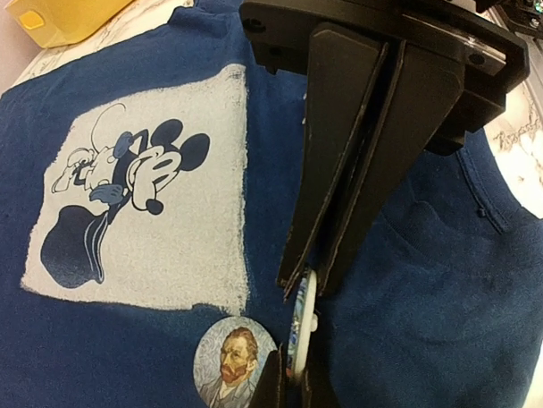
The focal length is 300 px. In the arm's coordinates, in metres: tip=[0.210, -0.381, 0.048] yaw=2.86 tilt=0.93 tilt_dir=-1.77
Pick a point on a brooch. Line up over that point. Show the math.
Brooch: at (304, 329)
Spot straight below the gripper: (294, 362)
Error right in the picture ~ 0.005 m
Error up in the picture ~ 0.010 m
Picture right, in the arm's axes = (cos(yaw), sin(yaw)) = (cos(2.86), sin(2.86)) = (-0.961, 0.278)
Picture up, in the arm's axes = (-sin(yaw), cos(yaw)) = (-0.278, -0.961)
Move = error right * picture right + error up * picture up = 0.005 * (-0.961, 0.278) + 0.010 * (-0.278, -0.961) = (-0.008, -0.008) m
Target = tip + move = (0.210, -0.381) + (-0.008, -0.008) = (0.202, -0.389) m
Length of the move = sqrt((-0.008)**2 + (-0.008)**2) = 0.011 m
Lined up before the move (within 0.02 m)? 0.011 < 0.02, so yes
